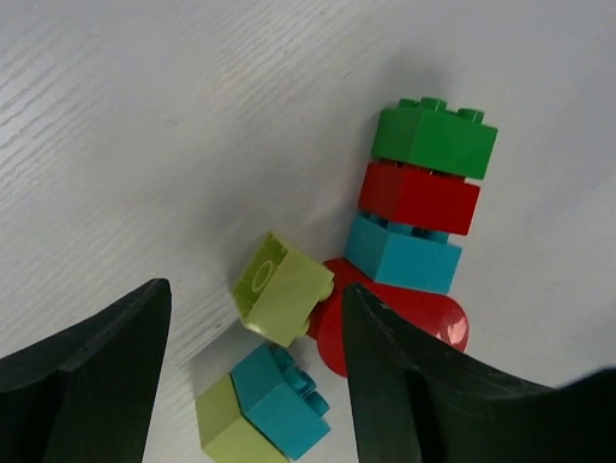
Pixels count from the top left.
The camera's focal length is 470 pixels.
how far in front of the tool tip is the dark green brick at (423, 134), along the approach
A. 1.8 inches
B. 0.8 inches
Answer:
A.
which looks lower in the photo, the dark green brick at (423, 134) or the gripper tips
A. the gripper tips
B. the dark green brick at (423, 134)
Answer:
A.
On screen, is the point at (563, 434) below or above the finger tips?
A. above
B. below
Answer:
B.
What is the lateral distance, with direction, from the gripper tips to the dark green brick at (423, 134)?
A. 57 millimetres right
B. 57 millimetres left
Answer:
A.
